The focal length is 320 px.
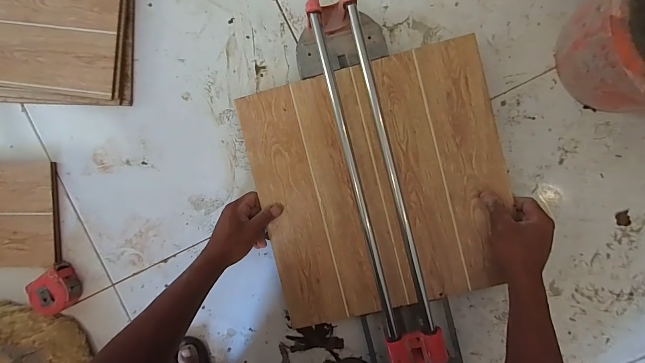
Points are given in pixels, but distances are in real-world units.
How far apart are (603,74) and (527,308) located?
32.8cm

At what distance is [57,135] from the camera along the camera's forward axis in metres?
0.586

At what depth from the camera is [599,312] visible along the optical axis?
544 millimetres

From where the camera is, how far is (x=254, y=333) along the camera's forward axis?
582mm

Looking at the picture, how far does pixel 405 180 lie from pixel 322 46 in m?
0.241

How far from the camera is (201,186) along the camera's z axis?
573mm

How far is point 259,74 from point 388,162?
0.898 feet

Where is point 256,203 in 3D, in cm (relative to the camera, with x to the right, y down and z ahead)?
(-11.1, 3.6, 53.6)

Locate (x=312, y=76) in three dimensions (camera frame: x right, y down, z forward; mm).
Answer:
(-16, -170, 520)

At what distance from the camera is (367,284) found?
0.534 metres

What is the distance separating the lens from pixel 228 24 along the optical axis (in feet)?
1.830

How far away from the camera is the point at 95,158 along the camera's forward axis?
0.579m

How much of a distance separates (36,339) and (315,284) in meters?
0.476

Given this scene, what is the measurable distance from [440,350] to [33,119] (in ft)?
2.602

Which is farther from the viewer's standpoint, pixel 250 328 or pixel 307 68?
pixel 250 328

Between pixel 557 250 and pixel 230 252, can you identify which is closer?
pixel 230 252

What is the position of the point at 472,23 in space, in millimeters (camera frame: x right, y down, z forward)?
(247, -259, 530)

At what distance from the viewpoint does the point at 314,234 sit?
1.749ft

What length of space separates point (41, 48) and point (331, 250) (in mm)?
597

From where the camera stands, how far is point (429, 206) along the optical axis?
519mm

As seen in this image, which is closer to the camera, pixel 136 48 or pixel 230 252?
pixel 230 252
